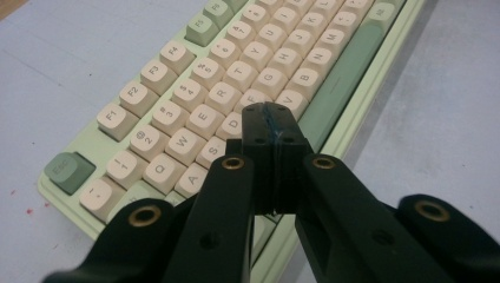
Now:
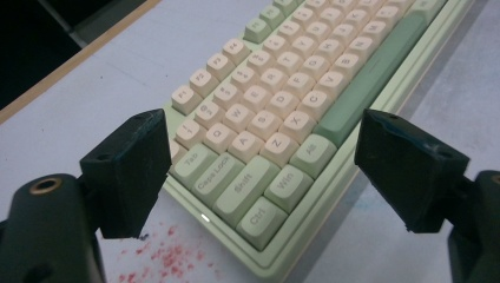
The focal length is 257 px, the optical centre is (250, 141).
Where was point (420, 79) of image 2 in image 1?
[377, 96]
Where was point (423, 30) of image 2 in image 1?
[380, 41]
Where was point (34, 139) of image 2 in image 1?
out of view
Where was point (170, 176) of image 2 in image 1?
[103, 226]
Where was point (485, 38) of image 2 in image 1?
[432, 51]
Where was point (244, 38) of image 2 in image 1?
[186, 38]
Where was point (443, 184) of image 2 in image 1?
on the gripper
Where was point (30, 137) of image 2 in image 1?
out of view
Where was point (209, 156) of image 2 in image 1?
hidden
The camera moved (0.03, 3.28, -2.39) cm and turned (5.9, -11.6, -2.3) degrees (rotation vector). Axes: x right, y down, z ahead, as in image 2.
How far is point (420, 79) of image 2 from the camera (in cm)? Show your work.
Same point in image 1: (377, 96)
Lens distortion: small
Without the rotation = (377, 96) rotated by (-5.9, 11.6, 2.3) degrees = (449, 126)
Shift in y = 126 − 79 = 47 px
Pixels from centre = 126 − 141 = -15 px
Depth = (focal length × move down − pixels from centre × move ahead) / shift = (257 × 3.28 − (-15) × (-2.39)) / 47 = (842.96 − 35.85) / 47 = 807.11 / 47 = 17.2 cm
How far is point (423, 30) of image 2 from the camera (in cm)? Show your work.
Same point in image 1: (380, 41)
Lens distortion: small
Without the rotation = (380, 41) rotated by (-5.9, 11.6, 2.3) degrees = (451, 66)
Shift in y = 66 − 30 = 36 px
Pixels from centre = 66 − 141 = -75 px
Depth = (focal length × move down − pixels from centre × move ahead) / shift = (257 × 3.28 − (-75) × (-2.39)) / 36 = (842.96 − 179.25) / 36 = 663.71 / 36 = 18.4 cm
